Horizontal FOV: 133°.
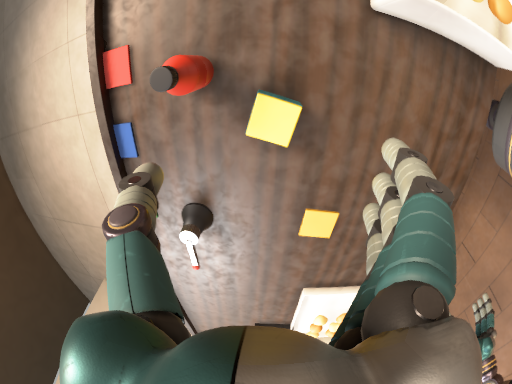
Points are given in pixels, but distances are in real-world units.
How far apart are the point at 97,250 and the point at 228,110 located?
2.741m

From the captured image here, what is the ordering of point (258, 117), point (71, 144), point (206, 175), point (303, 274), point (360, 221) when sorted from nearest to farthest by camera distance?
point (258, 117) → point (206, 175) → point (360, 221) → point (303, 274) → point (71, 144)

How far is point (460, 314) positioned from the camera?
0.962m

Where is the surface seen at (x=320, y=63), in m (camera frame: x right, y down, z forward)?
(0.122, -0.243, 0.356)

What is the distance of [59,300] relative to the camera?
250.5cm

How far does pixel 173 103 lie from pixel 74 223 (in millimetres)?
2551

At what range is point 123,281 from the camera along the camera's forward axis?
0.085 metres

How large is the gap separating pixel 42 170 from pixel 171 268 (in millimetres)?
2222

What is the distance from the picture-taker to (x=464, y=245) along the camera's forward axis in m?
1.102

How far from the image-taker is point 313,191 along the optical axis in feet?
1.686

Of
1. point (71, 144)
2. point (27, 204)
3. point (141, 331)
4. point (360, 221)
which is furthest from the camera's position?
point (27, 204)

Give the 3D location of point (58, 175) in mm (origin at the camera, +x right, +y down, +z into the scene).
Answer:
(-1996, -167, 1591)

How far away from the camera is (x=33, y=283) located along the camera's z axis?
2.002m

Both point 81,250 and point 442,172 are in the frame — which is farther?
point 81,250

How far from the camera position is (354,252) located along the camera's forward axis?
0.625 m

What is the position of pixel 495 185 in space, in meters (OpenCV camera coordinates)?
(1.586, -0.043, 0.833)

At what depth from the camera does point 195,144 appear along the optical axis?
468mm

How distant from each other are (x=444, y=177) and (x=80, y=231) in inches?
121.85

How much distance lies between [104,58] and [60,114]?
161.4cm

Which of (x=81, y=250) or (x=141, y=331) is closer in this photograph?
(x=141, y=331)

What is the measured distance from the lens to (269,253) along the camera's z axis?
64.4 centimetres

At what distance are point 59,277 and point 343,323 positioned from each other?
4619 mm

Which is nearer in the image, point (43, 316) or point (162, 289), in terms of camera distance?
point (162, 289)
